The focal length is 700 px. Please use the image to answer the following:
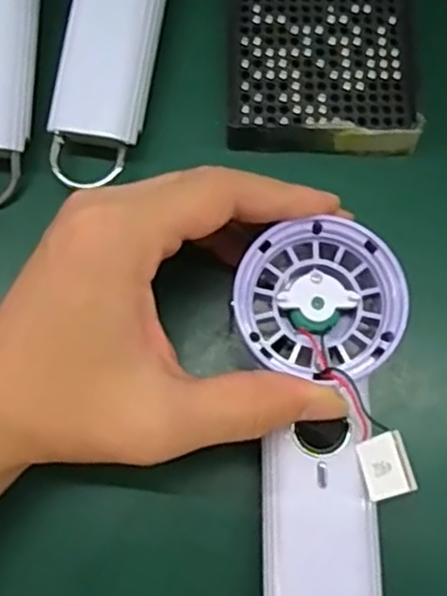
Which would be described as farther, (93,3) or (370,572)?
(93,3)

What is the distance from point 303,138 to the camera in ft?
1.035

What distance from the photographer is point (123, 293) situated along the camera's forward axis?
0.740 ft

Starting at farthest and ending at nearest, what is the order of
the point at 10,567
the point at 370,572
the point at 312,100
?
the point at 312,100
the point at 10,567
the point at 370,572

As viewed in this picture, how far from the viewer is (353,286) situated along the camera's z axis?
26.7cm

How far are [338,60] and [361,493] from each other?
195 mm

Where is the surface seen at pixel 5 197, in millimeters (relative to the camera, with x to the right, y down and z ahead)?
(-100, -46, 322)

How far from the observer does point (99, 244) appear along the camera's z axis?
22.2 cm

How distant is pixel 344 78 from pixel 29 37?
148 mm

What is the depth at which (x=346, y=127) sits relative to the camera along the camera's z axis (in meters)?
0.310

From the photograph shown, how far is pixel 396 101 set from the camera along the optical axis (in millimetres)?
321

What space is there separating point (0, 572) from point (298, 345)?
0.148m

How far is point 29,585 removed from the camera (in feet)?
0.950

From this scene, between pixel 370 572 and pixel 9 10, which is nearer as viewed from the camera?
pixel 370 572

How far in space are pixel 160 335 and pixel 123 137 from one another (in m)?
0.114

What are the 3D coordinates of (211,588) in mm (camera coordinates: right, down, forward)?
(-5, 115, 293)

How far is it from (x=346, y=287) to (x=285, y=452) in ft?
0.213

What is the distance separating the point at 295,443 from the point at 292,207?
0.280 ft

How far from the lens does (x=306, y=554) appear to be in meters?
0.255

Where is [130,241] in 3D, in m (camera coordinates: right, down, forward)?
(-0.029, -0.018, 0.224)

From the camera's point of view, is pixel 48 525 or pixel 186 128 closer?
pixel 48 525

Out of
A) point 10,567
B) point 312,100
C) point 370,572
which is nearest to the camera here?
point 370,572

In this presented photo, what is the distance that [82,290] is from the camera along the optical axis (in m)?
0.225
